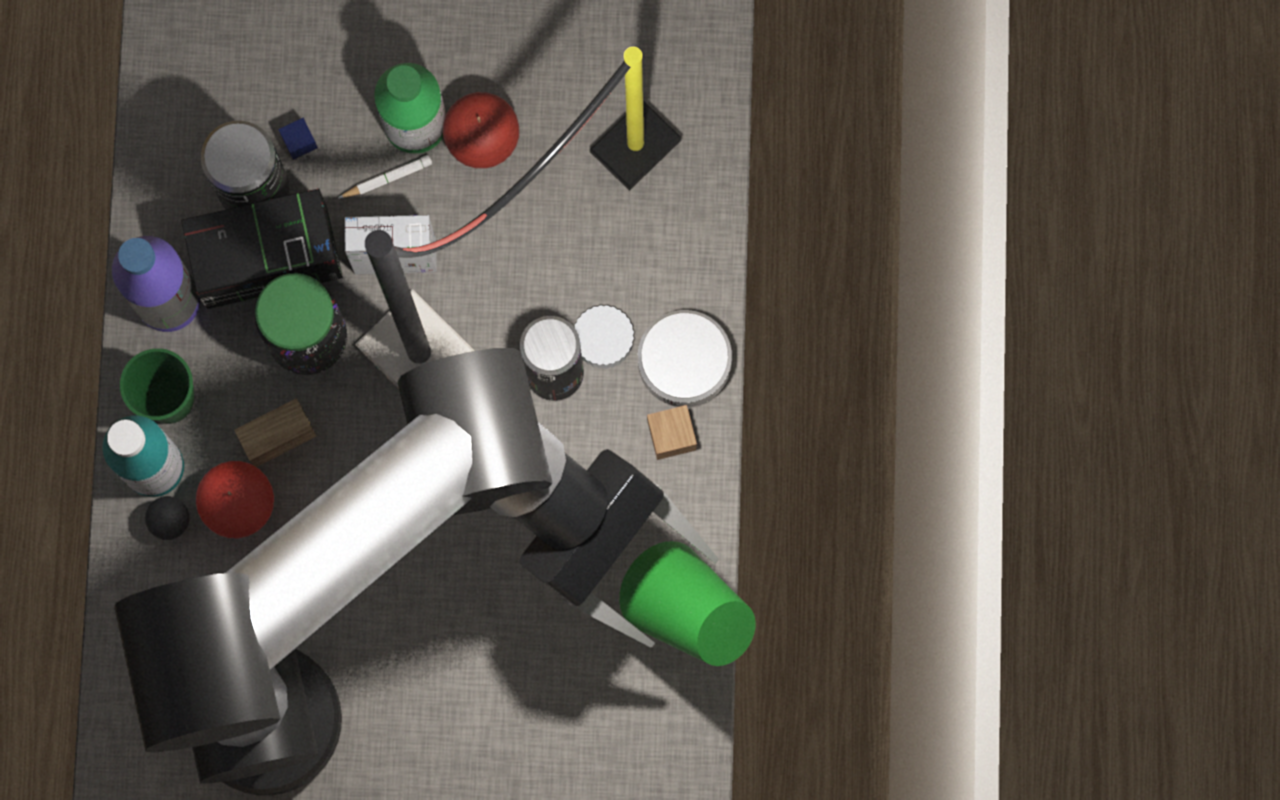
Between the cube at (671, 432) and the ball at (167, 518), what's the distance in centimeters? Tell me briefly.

Somewhere around 46 cm.

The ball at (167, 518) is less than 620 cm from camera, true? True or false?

True.

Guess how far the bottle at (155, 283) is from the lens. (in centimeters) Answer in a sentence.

It's 285 cm away.

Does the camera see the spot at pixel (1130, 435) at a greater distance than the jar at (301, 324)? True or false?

True.

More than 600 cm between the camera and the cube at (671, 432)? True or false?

False.

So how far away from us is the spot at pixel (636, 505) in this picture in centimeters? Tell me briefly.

272 cm, roughly.

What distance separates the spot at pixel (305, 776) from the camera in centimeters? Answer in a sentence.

The spot at pixel (305, 776) sits about 289 cm away.

